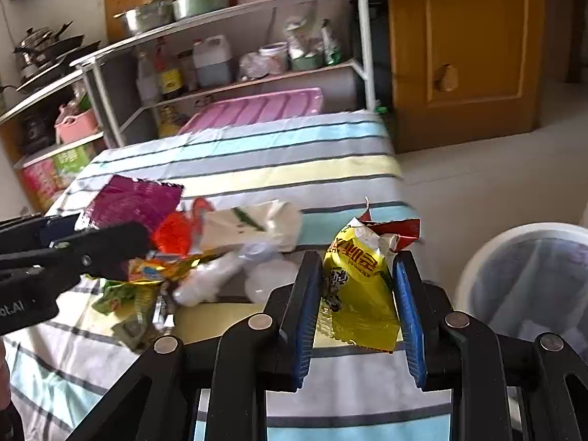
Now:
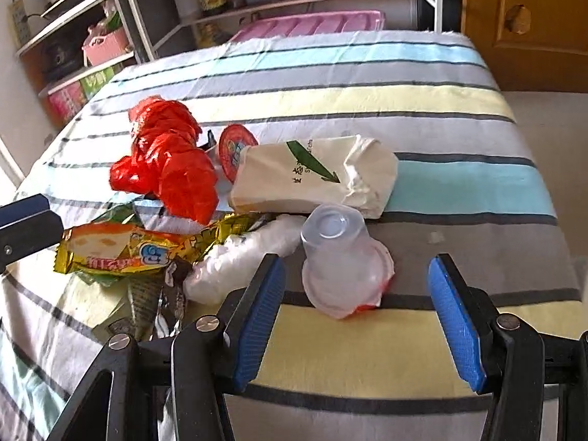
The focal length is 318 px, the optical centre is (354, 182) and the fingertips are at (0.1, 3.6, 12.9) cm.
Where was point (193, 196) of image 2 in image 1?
[178, 239]
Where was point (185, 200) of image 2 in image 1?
[172, 241]
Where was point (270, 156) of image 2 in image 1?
[223, 218]
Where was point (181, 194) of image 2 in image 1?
[170, 237]
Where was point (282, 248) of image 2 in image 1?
[233, 269]
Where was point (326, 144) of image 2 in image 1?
[257, 208]
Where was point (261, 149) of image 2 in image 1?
[217, 214]
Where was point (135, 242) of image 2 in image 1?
[139, 263]
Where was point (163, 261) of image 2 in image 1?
[158, 278]
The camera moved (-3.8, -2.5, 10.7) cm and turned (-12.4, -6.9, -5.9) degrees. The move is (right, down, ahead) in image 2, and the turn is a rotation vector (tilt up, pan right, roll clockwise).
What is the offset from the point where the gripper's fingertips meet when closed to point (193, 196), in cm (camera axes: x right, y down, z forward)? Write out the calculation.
Match in image 1: (178, 239)
Lens distortion: too large to triangulate
Depth ~ 15.2 cm
Right of the camera ~ -8.5 cm
Down from the camera ~ 0.7 cm
Offset = (right, down, depth) - fingertips = (-8.5, 0.7, 15.2) - (0.1, 3.6, 12.9) = (-8.6, -2.9, 2.3) cm
Between the fingers? no
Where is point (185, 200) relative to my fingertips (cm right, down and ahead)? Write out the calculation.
Match in image 1: (172, 241)
Lens distortion: too large to triangulate
Depth ~ 15.1 cm
Right of the camera ~ -8.9 cm
Down from the camera ~ 0.9 cm
Offset = (right, down, depth) - fingertips = (-8.9, 0.9, 15.1) - (0.1, 3.6, 12.9) = (-9.0, -2.7, 2.2) cm
Between the fingers? no
